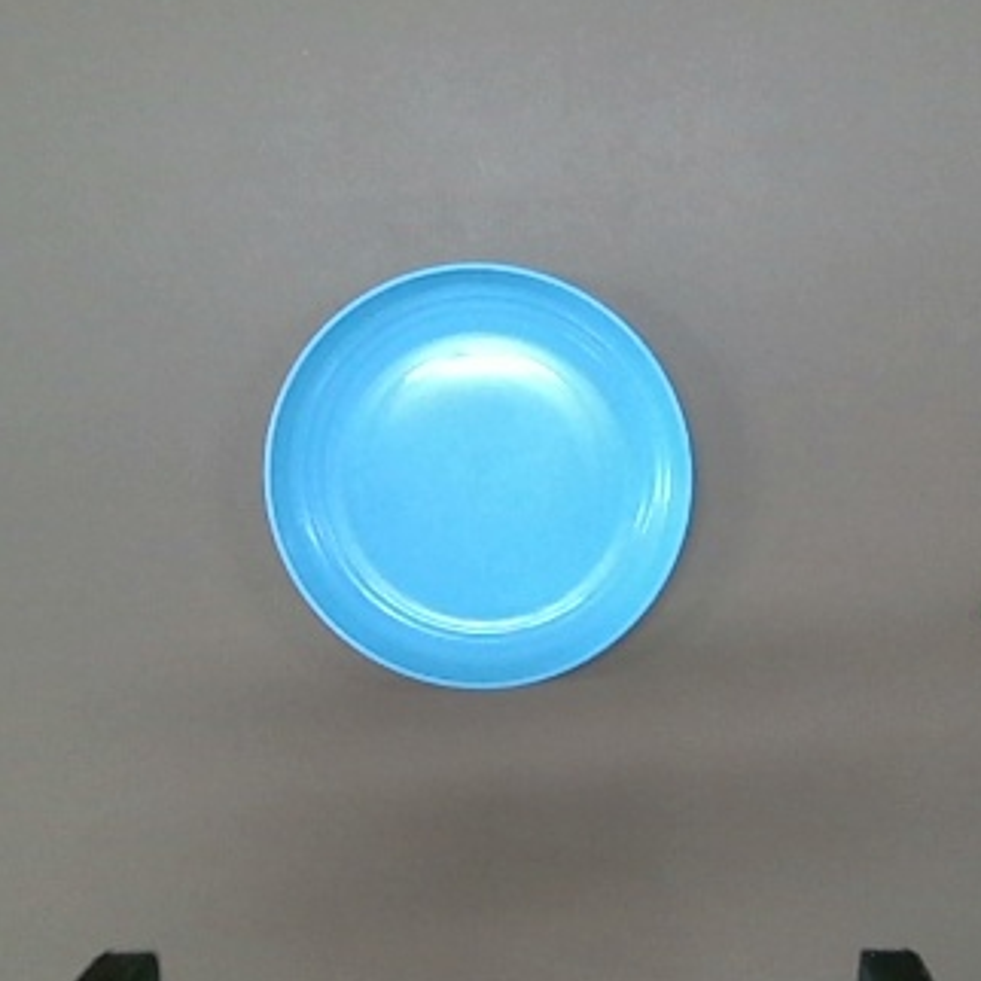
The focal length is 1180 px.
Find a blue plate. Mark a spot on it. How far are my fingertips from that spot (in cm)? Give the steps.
Where the fingertips would meet: pixel (514, 977), depth ≈ 16.4 cm
Blue plate: pixel (479, 464), depth ≈ 56.2 cm
Forward = object depth − fingertip depth = 56.2 − 16.4 = 39.8 cm
Right of the fingertips ≈ -4.1 cm
Down from the fingertips ≈ -9.4 cm
Total distance = √(forward² + right² + down²) = √(39.8² + (-4.1)² + (-9.4)²) = 41.1 cm
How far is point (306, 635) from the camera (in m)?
0.580
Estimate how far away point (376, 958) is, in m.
0.602
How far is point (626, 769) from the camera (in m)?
0.590
